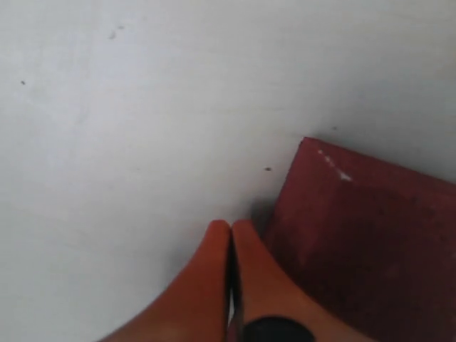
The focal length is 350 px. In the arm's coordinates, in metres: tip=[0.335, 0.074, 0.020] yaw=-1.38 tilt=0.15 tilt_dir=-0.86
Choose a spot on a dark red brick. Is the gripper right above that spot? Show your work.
Dark red brick: pixel (363, 236)
Spot straight below the gripper: (222, 213)
Gap right in the picture ≈ 0.033 m
Gap up in the picture ≈ 0.015 m, ignoring height (the point only appears below the landing spot because of the viewpoint)
Picture right, in the arm's axes = (cos(yaw), sin(yaw)) = (cos(-1.38), sin(-1.38)) = (0.190, -0.982)
Picture up, in the arm's axes = (-sin(yaw), cos(yaw)) = (0.982, 0.190)
Move = gap right · picture right + gap up · picture up = 0.033 · (0.190, -0.982) + 0.015 · (0.982, 0.190) = (0.021, -0.030) m
Goal = tip + move = (0.335, 0.074) + (0.021, -0.030) = (0.356, 0.044) m
Distance to move = √(0.021² + (-0.030)²) = 0.037 m
Lined up (within 0.02 m)? 0.037 ≥ 0.02, so no
